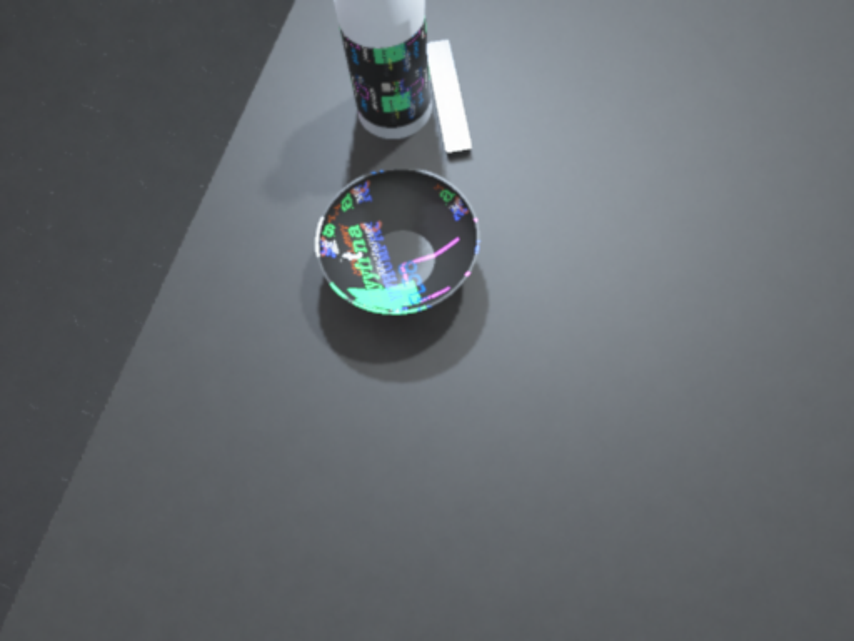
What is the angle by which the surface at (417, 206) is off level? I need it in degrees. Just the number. 42
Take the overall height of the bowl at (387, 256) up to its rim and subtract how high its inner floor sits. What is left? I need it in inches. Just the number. 1.5
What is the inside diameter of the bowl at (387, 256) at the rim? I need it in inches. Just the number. 4.8
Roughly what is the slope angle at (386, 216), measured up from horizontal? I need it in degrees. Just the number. 38
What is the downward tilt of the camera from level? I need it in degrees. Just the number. 68
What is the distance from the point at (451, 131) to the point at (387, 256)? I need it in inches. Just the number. 5.0
